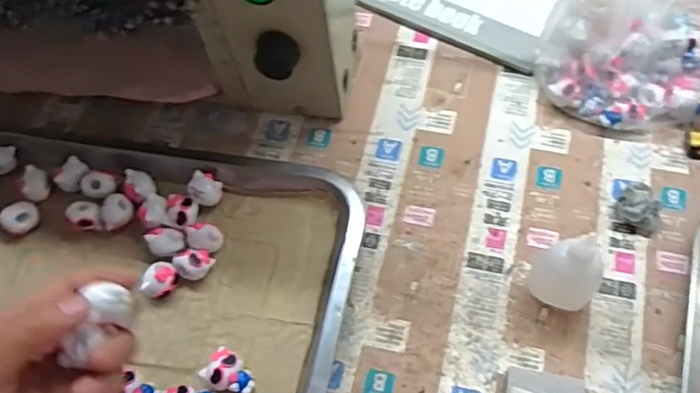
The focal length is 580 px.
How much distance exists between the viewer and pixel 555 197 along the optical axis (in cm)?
44.7

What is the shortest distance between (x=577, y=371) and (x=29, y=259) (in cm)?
41.9

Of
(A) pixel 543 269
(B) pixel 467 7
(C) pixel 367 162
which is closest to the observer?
(A) pixel 543 269

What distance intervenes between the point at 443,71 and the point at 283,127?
14.7 centimetres

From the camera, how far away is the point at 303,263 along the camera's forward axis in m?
0.431

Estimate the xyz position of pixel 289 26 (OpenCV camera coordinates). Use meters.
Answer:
(-0.040, -0.116, 0.421)

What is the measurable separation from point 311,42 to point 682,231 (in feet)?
1.012

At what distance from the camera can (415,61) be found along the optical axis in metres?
0.523

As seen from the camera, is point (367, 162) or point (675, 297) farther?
point (367, 162)

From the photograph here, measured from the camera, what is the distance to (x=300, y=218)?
44.8cm

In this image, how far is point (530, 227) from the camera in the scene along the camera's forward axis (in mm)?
436

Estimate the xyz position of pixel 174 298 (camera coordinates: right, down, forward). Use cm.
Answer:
(-12.7, 7.6, 42.7)

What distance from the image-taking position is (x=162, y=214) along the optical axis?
445 millimetres

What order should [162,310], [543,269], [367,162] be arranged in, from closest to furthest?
[543,269]
[162,310]
[367,162]

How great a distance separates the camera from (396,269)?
0.427 meters

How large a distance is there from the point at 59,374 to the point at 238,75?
0.257 m

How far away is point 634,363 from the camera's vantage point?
1.242 feet

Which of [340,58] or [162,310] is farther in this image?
[340,58]

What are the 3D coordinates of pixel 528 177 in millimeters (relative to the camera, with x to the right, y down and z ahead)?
(143, -14, 457)

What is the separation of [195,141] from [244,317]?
16.5cm

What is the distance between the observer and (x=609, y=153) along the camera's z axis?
463 millimetres

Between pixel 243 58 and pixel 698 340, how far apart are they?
0.377 meters
